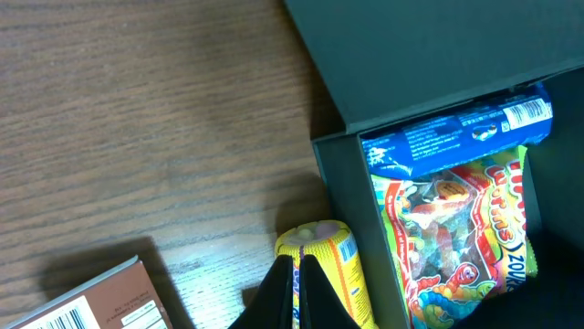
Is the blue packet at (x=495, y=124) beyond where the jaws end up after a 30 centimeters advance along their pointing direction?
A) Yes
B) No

B

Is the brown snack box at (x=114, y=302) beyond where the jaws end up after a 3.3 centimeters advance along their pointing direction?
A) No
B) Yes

B

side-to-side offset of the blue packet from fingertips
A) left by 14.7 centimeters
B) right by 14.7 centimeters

B

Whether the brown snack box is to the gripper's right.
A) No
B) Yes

A

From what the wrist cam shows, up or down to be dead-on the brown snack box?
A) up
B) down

B

